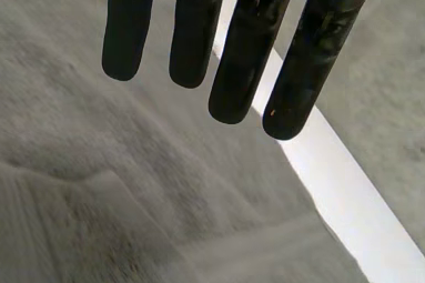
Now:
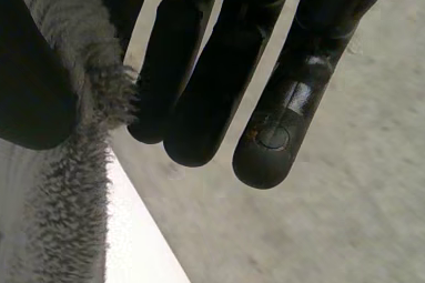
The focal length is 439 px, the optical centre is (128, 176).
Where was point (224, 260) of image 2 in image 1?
out of view
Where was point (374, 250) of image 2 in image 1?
out of view
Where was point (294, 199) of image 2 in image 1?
out of view
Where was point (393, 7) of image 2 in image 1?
out of view
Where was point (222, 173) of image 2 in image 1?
out of view
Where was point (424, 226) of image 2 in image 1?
out of view
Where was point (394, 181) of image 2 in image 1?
out of view
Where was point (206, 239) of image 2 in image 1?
out of view
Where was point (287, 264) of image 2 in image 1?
out of view
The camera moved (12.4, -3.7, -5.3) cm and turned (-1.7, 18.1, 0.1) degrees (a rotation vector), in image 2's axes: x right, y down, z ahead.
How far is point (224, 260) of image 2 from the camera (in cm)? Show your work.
Match in image 1: out of view, so can't triangulate
Estimated depth ≈ 70.3 cm
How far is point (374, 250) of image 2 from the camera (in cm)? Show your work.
Match in image 1: out of view, so can't triangulate
Estimated depth ≈ 60.9 cm
